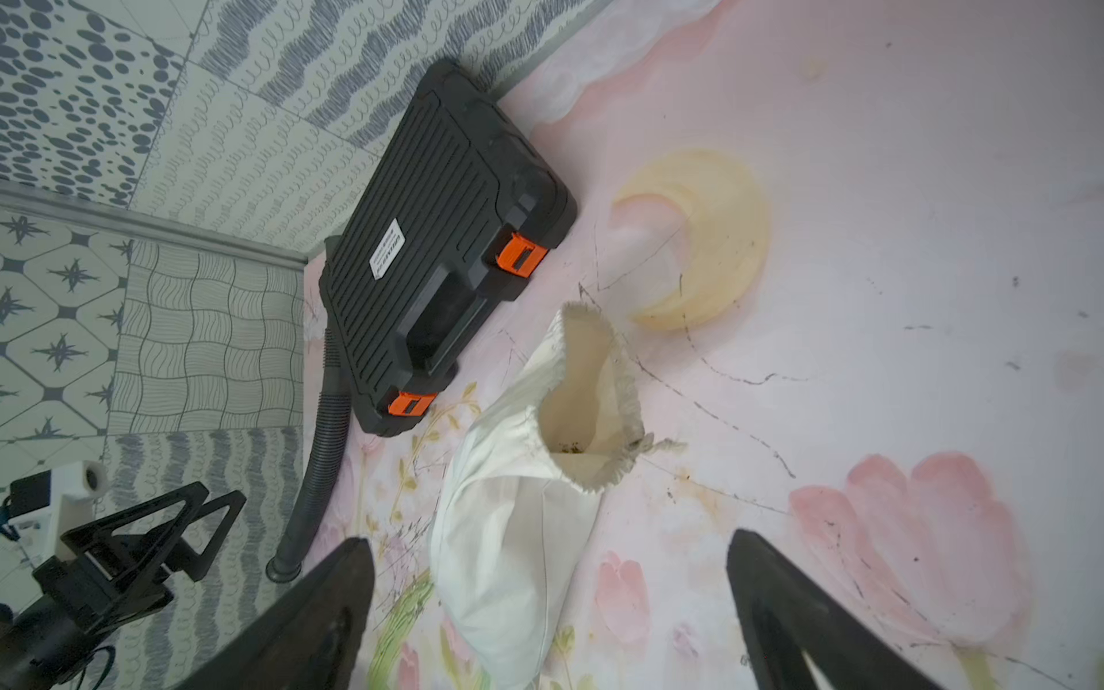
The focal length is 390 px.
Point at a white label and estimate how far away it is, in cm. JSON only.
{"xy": [393, 240], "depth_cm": 47.7}
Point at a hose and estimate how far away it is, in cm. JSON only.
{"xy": [331, 422], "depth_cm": 62.2}
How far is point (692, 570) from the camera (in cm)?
30.6
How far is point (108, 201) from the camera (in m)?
0.632
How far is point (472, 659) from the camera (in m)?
0.433
